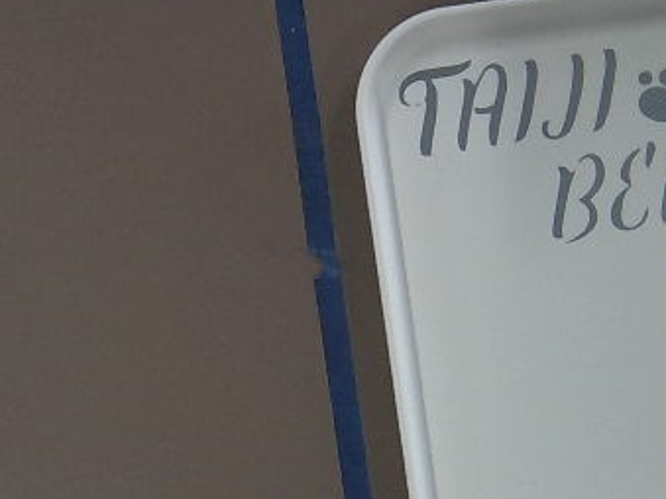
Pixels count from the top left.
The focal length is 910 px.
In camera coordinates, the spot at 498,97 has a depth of 33.4 centimetres.
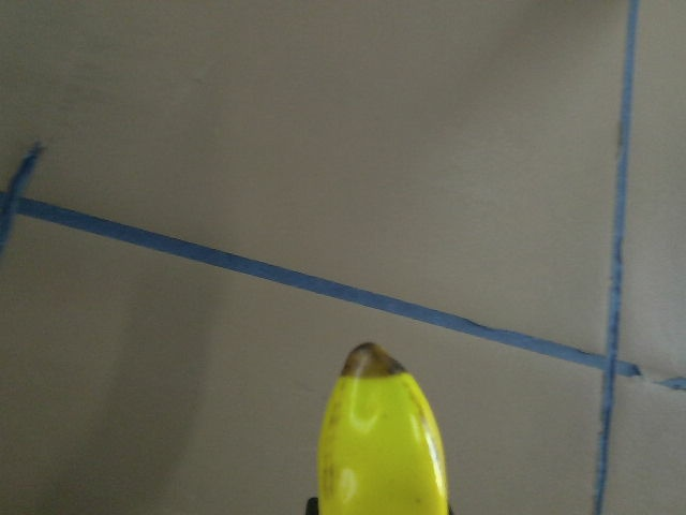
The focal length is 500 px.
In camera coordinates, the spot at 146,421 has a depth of 28.2 centimetres.
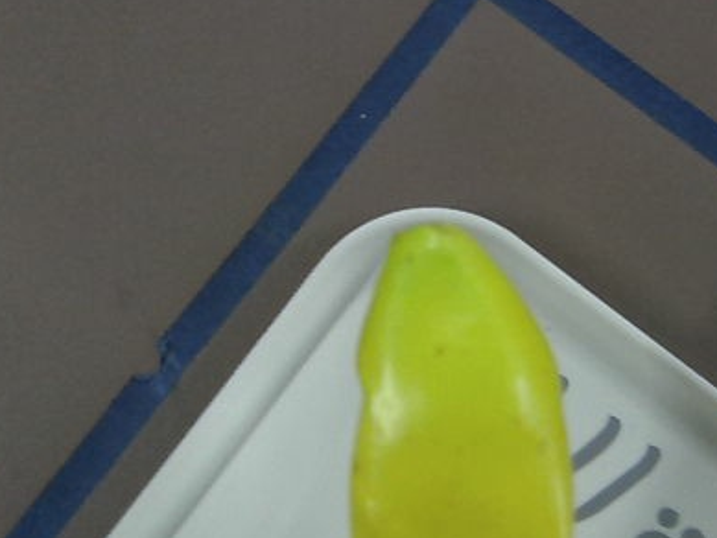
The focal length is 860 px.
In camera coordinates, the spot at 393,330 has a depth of 16.2 centimetres.
